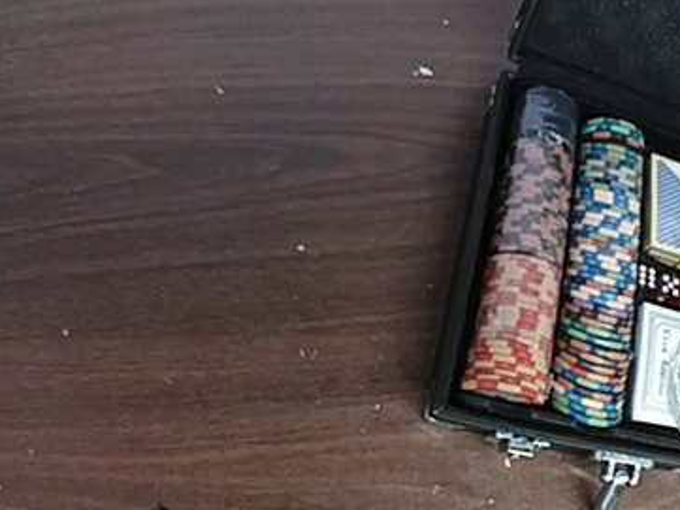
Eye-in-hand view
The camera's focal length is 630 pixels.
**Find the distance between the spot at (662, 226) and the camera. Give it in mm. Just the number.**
325

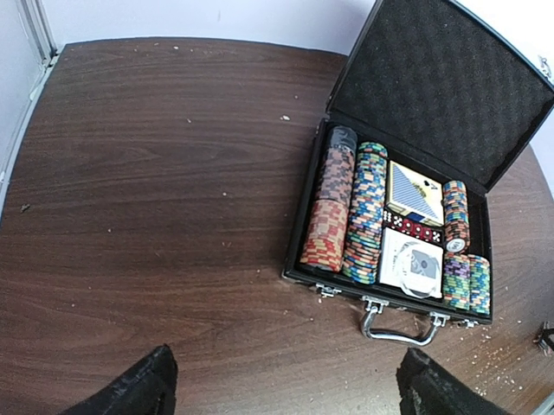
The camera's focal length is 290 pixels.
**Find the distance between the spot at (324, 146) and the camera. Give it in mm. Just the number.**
333

